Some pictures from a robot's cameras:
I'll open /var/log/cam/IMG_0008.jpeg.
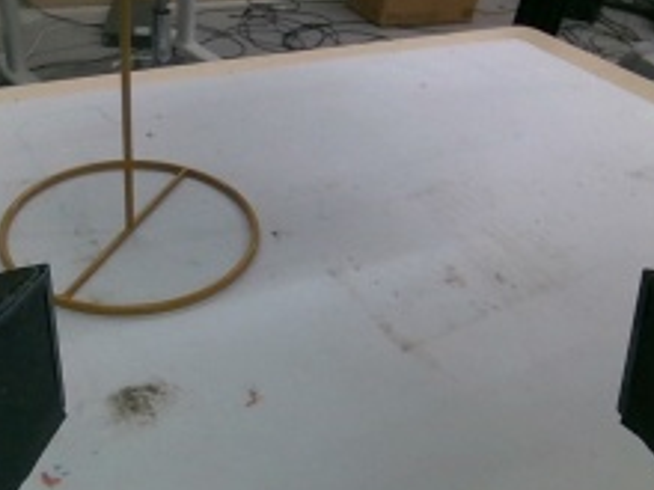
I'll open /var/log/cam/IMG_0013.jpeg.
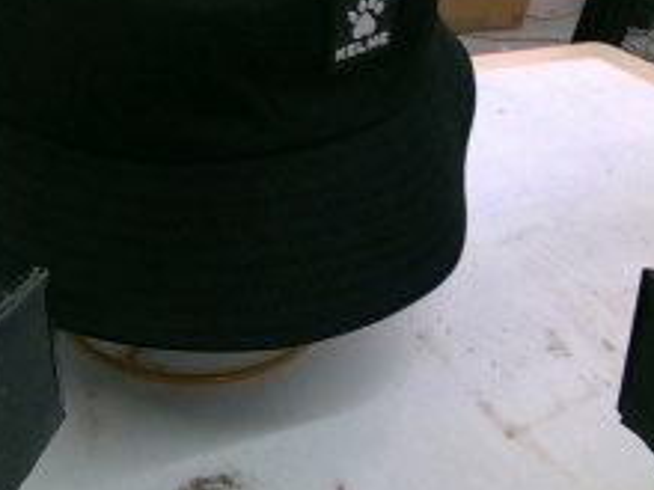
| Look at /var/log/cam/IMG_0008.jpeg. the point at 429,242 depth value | 17 inches. |
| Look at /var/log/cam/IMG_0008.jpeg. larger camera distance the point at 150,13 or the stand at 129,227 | The point at 150,13. |
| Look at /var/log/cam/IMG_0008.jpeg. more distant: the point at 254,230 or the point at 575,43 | The point at 575,43. |
